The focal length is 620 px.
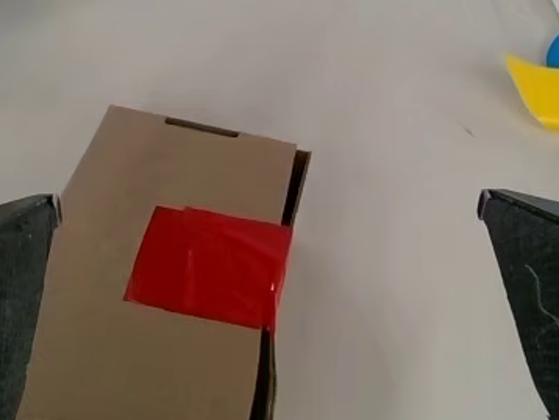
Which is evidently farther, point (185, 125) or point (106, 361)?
point (185, 125)

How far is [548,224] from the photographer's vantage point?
3.34 inches

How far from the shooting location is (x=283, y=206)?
0.256 metres

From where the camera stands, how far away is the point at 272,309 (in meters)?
0.223

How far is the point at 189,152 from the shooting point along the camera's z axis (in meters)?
0.267

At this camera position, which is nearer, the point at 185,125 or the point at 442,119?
the point at 185,125

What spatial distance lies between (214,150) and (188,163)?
14mm

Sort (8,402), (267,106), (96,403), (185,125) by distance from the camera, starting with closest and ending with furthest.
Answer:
(8,402), (96,403), (185,125), (267,106)

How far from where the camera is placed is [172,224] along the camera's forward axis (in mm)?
241

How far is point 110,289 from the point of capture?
21.9cm

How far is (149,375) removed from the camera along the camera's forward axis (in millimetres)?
200

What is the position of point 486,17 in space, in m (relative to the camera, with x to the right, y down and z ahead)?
(0.162, -0.151, 0.483)

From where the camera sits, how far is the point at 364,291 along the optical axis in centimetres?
29.9

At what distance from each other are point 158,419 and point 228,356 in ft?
0.101

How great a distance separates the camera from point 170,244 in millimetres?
235

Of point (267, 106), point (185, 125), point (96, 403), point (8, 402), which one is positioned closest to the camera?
point (8, 402)

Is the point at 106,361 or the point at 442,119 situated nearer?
the point at 106,361

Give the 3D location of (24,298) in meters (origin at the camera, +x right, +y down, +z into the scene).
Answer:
(-0.036, 0.012, 0.085)

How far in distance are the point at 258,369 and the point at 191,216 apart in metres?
0.068

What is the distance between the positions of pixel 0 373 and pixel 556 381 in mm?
72

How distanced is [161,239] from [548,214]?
17.1cm

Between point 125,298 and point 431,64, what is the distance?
0.298 meters

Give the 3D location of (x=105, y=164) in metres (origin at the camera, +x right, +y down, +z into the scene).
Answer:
(-0.073, -0.019, 0.255)
